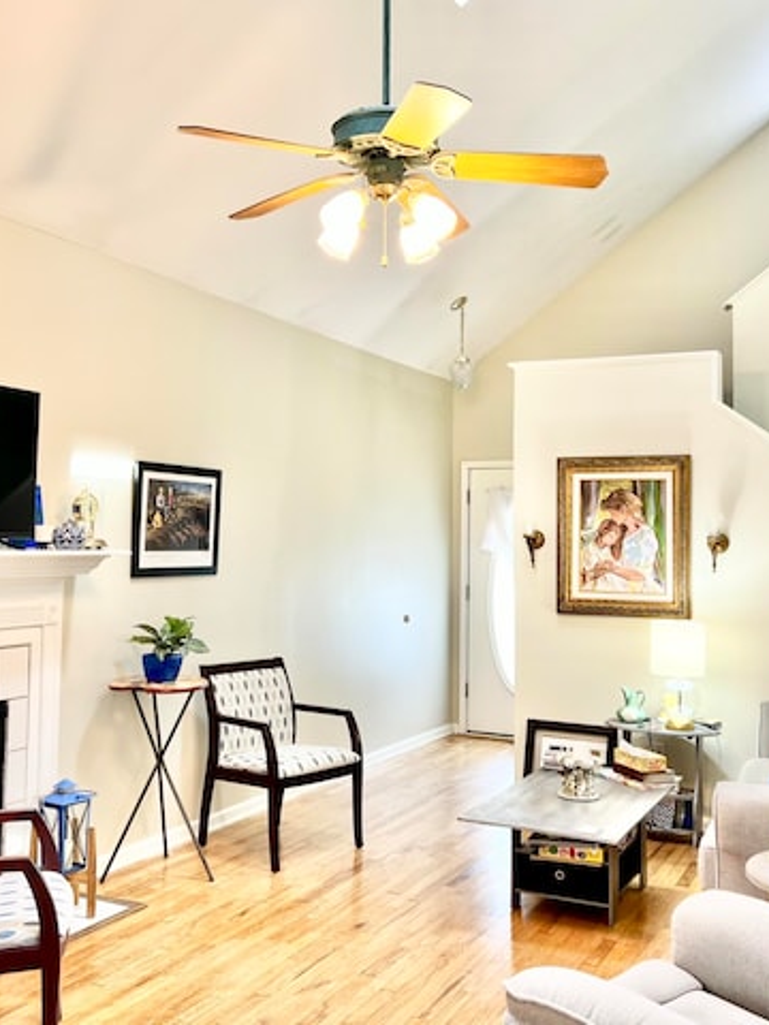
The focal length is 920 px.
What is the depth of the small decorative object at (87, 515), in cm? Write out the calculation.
Opposite edges: (83, 489), (95, 549)
True size ≈ 26.9 cm
Size in the image = √((95 - 83)² + (549 - 489)²) = 61 px
Distance from the camera = focal length · true size / size in the image = 920 · 26.9 / 61 = 405.7 cm
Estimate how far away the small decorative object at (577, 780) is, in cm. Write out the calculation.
Opposite edges: (579, 754), (579, 800)
True size ≈ 20.0 cm
Size in the image = 800 - 754 = 46 px
Distance from the camera = focal length · true size / size in the image = 920 · 20.0 / 46 = 400.0 cm
